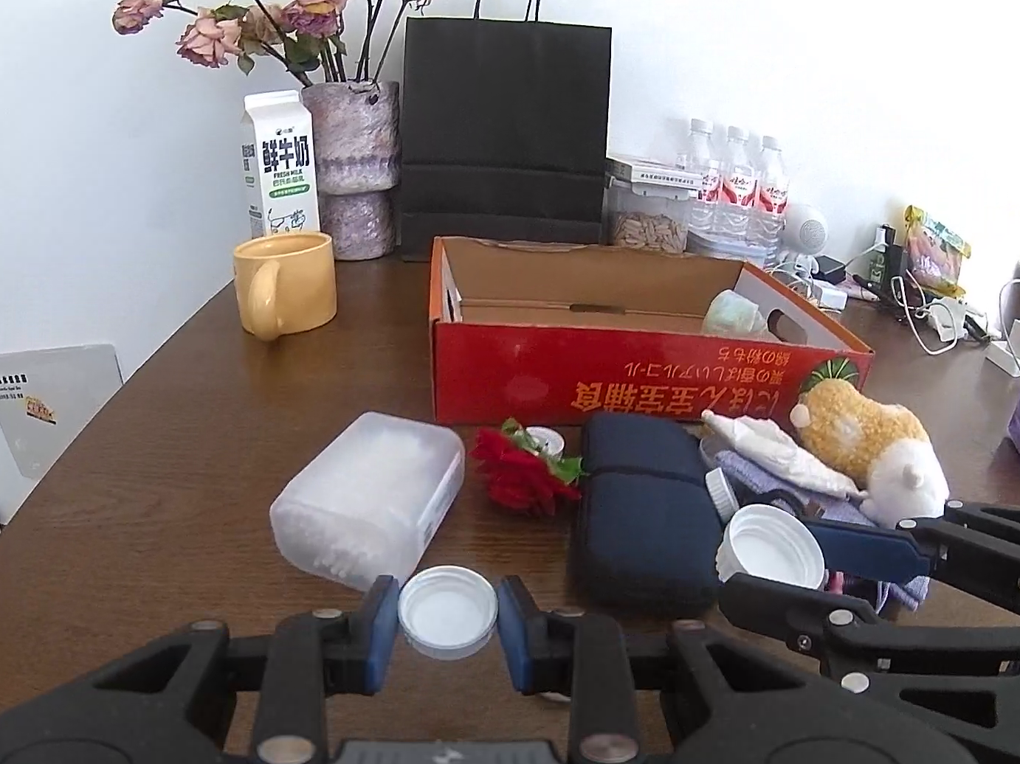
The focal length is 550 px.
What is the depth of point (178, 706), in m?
0.07
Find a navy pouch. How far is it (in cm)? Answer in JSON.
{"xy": [638, 523], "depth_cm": 23.7}
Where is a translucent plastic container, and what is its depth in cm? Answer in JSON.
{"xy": [372, 501], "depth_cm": 23.0}
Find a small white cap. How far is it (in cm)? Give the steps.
Pixel: (449, 611)
Edges: (448, 565), (448, 661)
Size in the image = 661 - 565 = 96 px
Physical size ≈ 2.5 cm
Depth = focal length · physical size / size in the image = 550 · 2.5 / 96 = 14.3 cm
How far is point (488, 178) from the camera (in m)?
0.62
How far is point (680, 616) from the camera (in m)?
0.23
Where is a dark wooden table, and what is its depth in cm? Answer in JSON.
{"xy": [158, 478], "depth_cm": 30.7}
